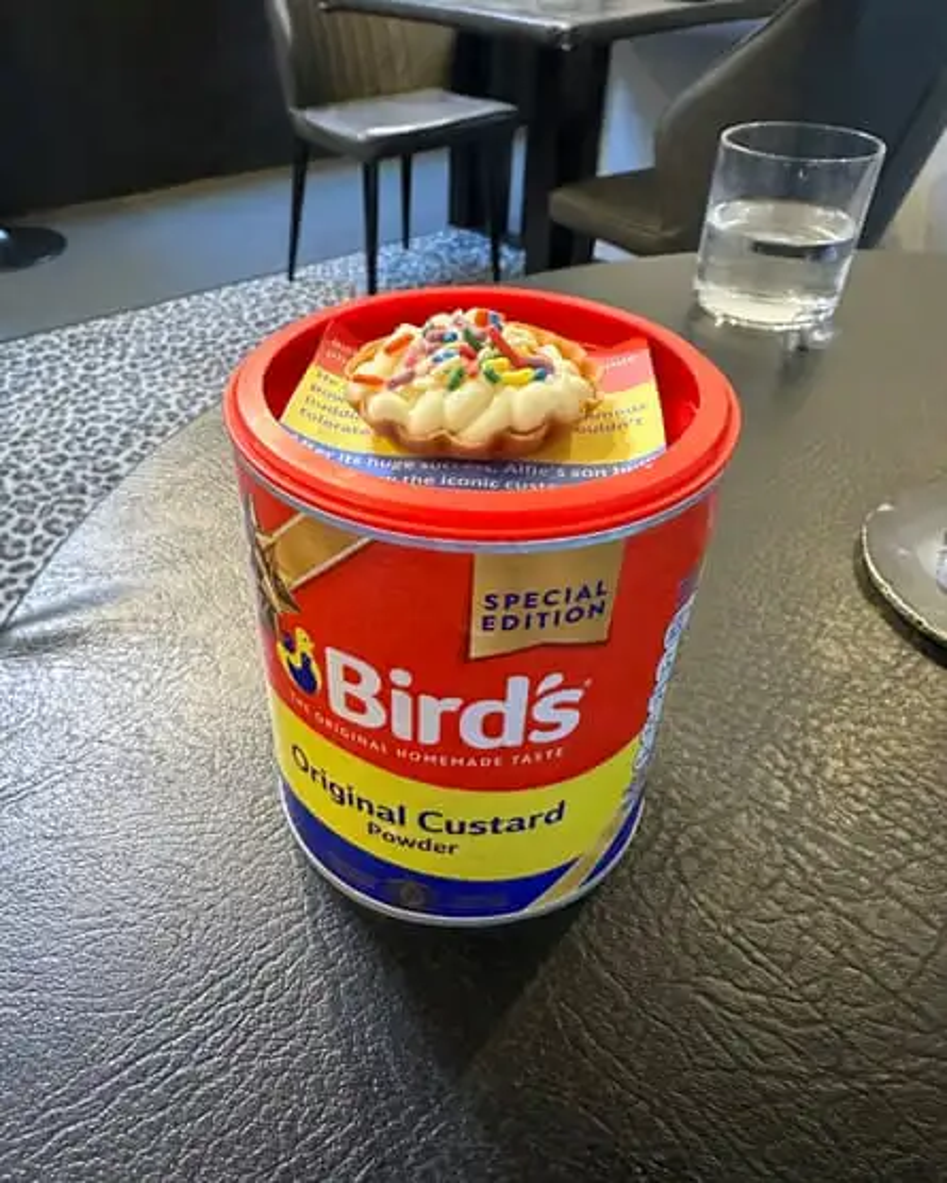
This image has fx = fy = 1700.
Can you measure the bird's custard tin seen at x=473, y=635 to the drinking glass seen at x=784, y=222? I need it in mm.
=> The actual distance between the bird's custard tin seen at x=473, y=635 and the drinking glass seen at x=784, y=222 is close to 506 mm.
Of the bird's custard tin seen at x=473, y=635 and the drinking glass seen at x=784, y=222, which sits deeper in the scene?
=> Looking at the bird's custard tin seen at x=473, y=635 and the drinking glass seen at x=784, y=222, the one further back is the drinking glass.
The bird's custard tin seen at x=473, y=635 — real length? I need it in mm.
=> The span of the bird's custard tin seen at x=473, y=635 along its longest direction is 123 mm.
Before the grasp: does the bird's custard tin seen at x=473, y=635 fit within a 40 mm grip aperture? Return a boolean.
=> False
